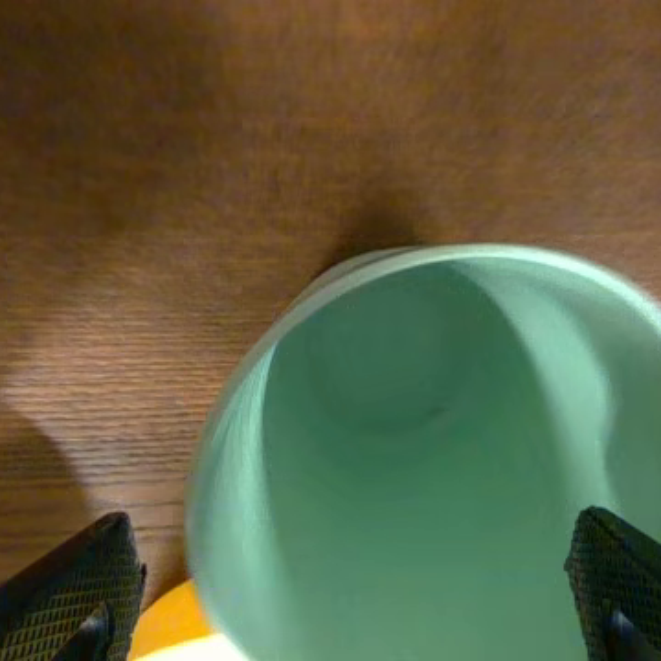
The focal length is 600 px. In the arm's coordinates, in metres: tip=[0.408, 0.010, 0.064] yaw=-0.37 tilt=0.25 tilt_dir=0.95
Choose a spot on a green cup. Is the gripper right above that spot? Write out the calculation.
Green cup: at (472, 393)
Where the gripper would land: (341, 401)
Offset right in the picture ≈ 0.035 m
Offset up in the picture ≈ 0.003 m
Picture right, in the arm's axes = (cos(yaw), sin(yaw)) = (cos(-0.37), sin(-0.37)) = (0.932, -0.362)
Picture up, in the arm's axes = (-sin(yaw), cos(yaw)) = (0.362, 0.932)
Move = offset right × picture right + offset up × picture up = 0.035 × (0.932, -0.362) + 0.003 × (0.362, 0.932) = (0.034, -0.010) m
New position = tip + move = (0.408, 0.010) + (0.034, -0.010) = (0.442, 0.000) m
Distance to move = √(0.034² + (-0.010)²) = 0.035 m
Lined up (within 0.02 m)? 0.035 ≥ 0.02, so no
